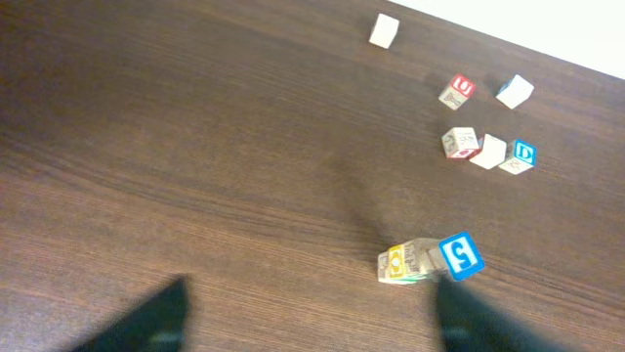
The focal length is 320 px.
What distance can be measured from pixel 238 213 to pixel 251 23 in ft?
0.893

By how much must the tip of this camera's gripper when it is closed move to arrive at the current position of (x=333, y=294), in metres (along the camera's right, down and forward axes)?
(0.021, 0.088, 0.232)

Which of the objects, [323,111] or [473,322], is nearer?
[473,322]

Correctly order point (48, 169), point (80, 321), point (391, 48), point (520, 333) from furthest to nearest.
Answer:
point (391, 48) → point (48, 169) → point (80, 321) → point (520, 333)

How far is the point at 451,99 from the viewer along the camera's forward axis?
44.7 cm

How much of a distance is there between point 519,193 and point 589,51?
0.315 m

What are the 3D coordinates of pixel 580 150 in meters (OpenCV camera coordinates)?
(0.407, -0.041, 0.479)

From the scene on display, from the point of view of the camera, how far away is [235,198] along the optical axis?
34.4 cm

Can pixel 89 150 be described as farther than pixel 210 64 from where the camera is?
No

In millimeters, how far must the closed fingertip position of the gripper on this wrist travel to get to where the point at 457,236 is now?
188

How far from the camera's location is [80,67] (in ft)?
1.198

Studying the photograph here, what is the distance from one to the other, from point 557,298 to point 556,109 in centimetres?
29.9

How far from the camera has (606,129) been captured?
508 mm

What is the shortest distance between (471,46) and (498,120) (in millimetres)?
141

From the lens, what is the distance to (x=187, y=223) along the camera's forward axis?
0.324 m

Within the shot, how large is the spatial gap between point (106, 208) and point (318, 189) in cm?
22.0

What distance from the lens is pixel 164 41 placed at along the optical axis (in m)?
0.402

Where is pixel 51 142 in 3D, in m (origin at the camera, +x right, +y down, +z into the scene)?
(-0.274, -0.036, 0.327)

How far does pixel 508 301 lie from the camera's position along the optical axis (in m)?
0.363

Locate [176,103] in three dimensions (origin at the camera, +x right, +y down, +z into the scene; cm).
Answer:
(-16.2, -8.7, 37.3)

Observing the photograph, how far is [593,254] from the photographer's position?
0.412m

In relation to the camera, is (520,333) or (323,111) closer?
(520,333)

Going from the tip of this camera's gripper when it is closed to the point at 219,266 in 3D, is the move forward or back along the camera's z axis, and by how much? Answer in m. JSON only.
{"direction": "forward", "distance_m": 0.220}

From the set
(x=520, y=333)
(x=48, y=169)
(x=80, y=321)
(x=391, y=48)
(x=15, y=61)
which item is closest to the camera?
(x=520, y=333)

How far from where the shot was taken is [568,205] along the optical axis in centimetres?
43.4

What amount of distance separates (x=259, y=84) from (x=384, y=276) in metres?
0.274

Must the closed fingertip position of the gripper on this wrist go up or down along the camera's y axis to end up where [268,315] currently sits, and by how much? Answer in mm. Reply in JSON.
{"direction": "down", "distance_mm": 101}
